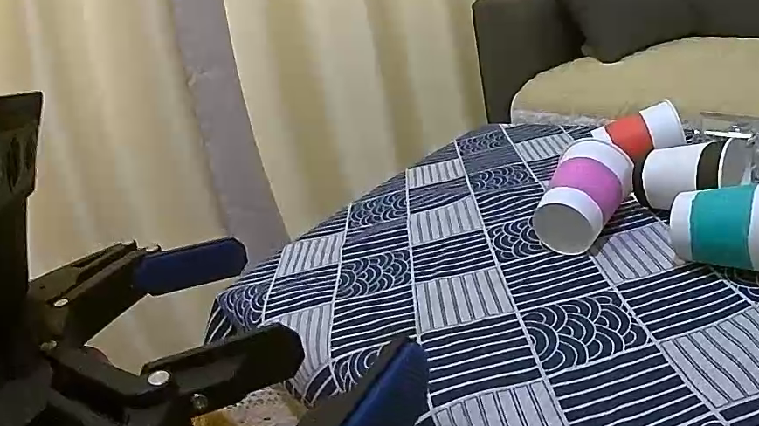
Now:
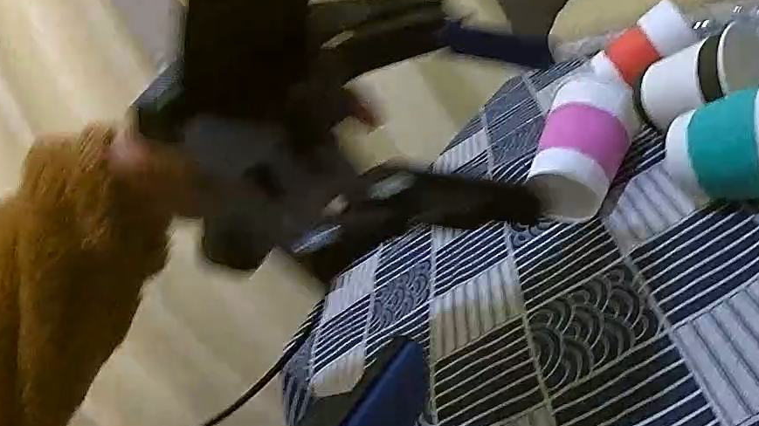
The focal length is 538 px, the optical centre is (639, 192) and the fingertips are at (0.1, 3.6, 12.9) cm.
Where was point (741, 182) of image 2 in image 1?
[725, 251]
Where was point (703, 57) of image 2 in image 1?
[705, 154]
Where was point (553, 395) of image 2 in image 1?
[550, 374]
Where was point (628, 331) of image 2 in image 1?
[619, 338]
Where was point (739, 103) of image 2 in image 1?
[738, 194]
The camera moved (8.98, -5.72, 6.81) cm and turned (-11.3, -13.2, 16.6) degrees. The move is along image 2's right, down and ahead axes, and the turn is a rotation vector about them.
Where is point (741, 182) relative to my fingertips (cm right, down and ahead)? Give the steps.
Same point in image 1: (725, 251)
Lens distortion: small
Corrected for the turn = (725, 251) rotated by (11.3, 13.2, -16.6) degrees = (857, 98)
Shift in x = 857 - 741 = 116 px
Pixels from centre = 857 - 639 = 218 px
Depth = (focal length · move right - pixels from centre · move ahead) / shift = (538 · 8.98 - 218 · 6.81) / 116 = (4831.24 - 1484.58) / 116 = 3346.66 / 116 = 28.9 cm
Right of the camera = (x - centre x) · depth / focal length = (741 - 639) · 28.9 / 538 = 5.5 cm
Down from the camera = (y - centre y) · depth / focal length = (182 - 192) · 28.9 / 538 = -0.5 cm
From the fingertips = (right, down, depth) - fingertips = (5.5, -0.5, 28.9) - (0.1, 3.6, 12.9) = (5.4, -4.1, 16.0) cm
Between the fingers? no
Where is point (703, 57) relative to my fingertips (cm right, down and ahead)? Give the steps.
Same point in image 1: (705, 154)
Lens distortion: small
Corrected for the turn = (705, 154) rotated by (11.3, 13.2, -16.6) degrees = (809, 2)
Shift in x = 809 - 703 = 106 px
Pixels from centre = 809 - 639 = 170 px
Depth = (focal length · move right - pixels from centre · move ahead) / shift = (538 · 8.98 - 170 · 6.81) / 106 = (4831.24 - 1157.7) / 106 = 3673.54 / 106 = 34.7 cm
Right of the camera ≈ 4.2 cm
Down from the camera ≈ -8.9 cm
From the fingertips = (right, down, depth) - fingertips = (4.2, -8.9, 34.7) - (0.1, 3.6, 12.9) = (4.1, -12.5, 21.8) cm
Between the fingers? no
